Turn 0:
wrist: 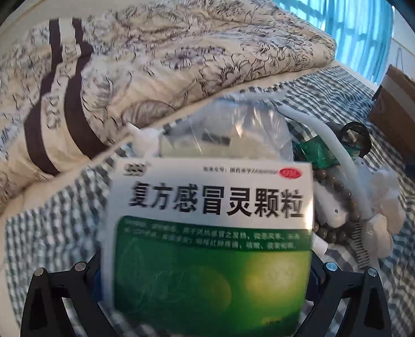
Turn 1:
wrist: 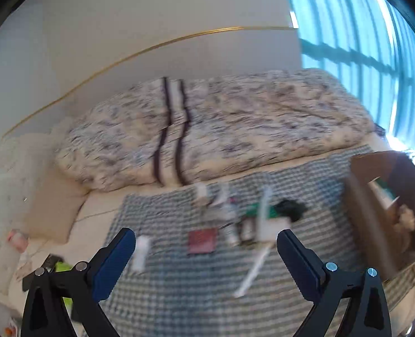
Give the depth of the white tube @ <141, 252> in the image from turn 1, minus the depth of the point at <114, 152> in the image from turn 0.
170 mm
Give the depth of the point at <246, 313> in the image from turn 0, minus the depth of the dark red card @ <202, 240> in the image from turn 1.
-362 mm
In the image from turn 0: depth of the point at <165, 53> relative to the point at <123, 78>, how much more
~43 mm
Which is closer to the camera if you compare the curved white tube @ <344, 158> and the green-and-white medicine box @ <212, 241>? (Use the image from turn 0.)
the green-and-white medicine box
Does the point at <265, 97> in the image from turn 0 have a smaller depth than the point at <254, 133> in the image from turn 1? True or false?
true
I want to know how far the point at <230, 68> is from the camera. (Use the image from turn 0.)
~262 mm
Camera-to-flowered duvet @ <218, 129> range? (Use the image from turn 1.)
~734 mm
